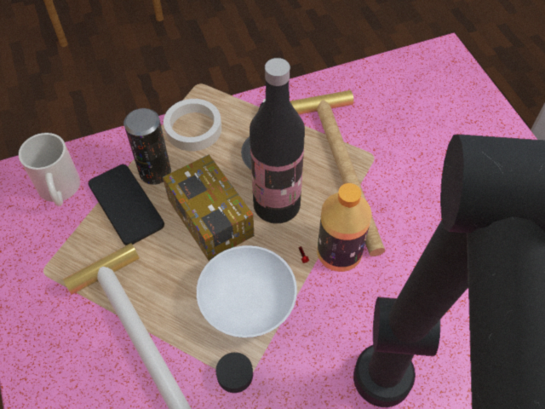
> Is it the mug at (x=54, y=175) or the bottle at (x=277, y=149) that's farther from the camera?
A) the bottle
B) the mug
B)
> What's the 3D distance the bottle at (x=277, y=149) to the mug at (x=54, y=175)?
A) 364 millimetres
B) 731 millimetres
A)
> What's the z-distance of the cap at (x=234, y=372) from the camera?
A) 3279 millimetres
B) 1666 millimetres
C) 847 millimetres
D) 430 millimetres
C)
